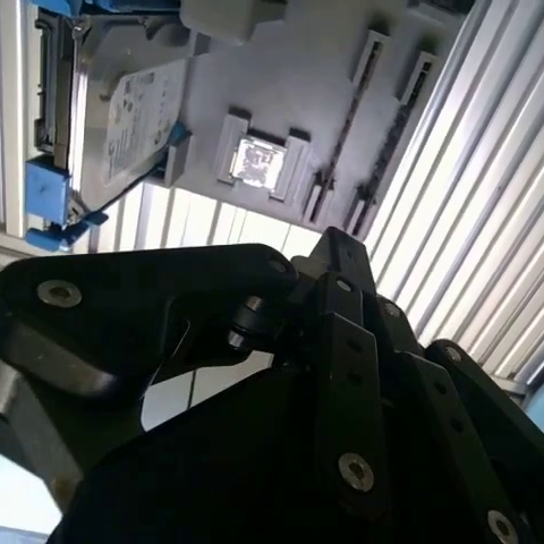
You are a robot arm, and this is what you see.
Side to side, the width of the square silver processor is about 0.036 m.
